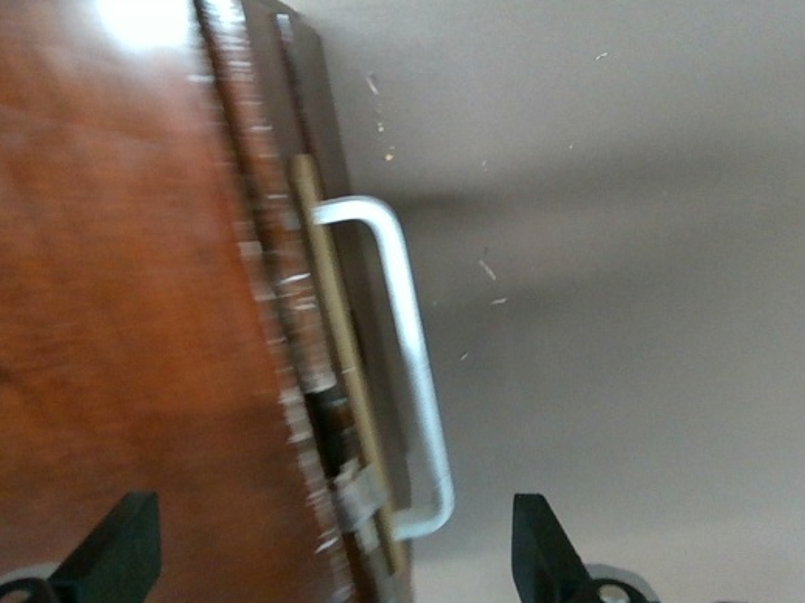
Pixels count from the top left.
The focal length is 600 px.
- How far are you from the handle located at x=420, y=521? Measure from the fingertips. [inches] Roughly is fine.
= 5
